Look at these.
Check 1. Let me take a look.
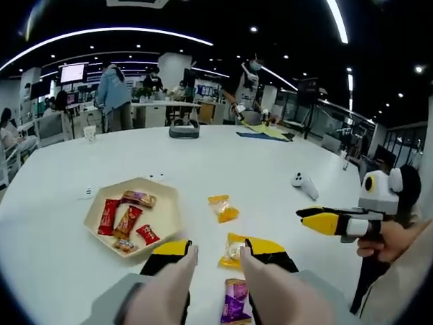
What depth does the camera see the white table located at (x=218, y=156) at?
about 63.3 centimeters
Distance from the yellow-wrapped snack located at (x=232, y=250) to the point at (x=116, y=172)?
about 39.9 centimeters
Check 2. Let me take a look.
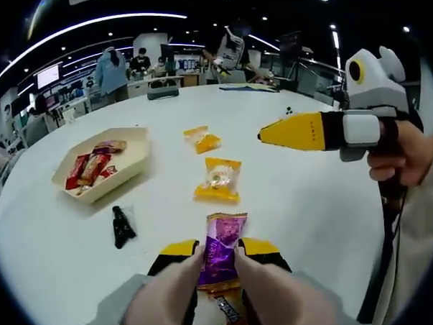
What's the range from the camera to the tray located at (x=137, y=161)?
about 18.6 centimeters
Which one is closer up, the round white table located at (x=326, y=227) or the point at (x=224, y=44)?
the round white table located at (x=326, y=227)
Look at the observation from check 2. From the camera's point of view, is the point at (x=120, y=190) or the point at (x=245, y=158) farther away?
the point at (x=245, y=158)
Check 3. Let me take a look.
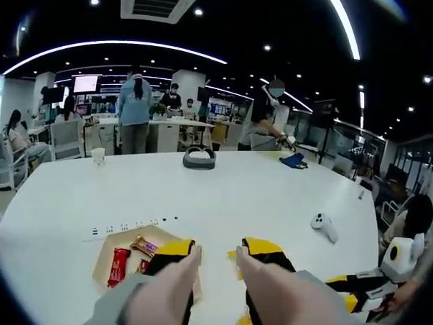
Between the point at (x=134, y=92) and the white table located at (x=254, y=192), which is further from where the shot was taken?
the point at (x=134, y=92)
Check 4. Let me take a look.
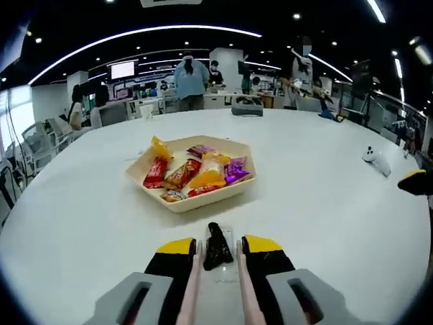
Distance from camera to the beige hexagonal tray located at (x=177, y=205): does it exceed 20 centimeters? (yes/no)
no
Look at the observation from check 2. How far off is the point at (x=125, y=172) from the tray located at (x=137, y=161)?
about 2.2 centimeters
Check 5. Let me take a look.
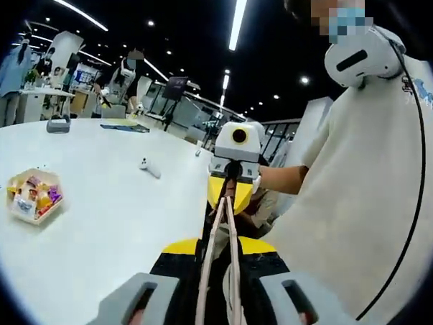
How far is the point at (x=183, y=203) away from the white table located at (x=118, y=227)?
about 28.9 centimeters
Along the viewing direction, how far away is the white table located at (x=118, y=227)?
about 29.4 centimeters
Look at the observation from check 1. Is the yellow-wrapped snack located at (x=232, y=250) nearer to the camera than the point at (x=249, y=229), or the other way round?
the yellow-wrapped snack located at (x=232, y=250)
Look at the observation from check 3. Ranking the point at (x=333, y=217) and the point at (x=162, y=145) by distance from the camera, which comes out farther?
the point at (x=162, y=145)
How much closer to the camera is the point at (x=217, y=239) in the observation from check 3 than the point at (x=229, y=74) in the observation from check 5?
346.9 centimeters
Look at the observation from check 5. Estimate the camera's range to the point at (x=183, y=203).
about 55.7 centimeters
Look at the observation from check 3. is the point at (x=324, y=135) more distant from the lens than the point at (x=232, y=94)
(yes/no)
no
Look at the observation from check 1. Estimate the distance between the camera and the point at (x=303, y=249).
about 24.8 centimeters
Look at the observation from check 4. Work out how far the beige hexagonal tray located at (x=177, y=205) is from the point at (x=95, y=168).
about 28.8 centimeters
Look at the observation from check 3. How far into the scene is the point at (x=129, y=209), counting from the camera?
about 37.5 centimeters
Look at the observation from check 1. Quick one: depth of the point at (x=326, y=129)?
about 426.8 centimeters
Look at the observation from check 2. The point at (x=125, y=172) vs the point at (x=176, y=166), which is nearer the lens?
the point at (x=125, y=172)
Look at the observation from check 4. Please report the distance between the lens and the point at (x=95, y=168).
about 28.5 centimeters
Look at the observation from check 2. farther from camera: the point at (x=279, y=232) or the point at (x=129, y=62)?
the point at (x=129, y=62)
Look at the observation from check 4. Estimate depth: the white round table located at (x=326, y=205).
about 17.5 centimeters
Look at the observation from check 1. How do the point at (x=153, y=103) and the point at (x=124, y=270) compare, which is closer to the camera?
the point at (x=124, y=270)
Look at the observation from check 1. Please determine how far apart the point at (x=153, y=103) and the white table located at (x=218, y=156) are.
about 259.6 centimeters
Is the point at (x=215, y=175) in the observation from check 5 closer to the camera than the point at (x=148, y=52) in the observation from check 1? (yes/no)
yes
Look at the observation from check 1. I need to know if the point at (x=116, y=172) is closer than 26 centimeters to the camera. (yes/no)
no
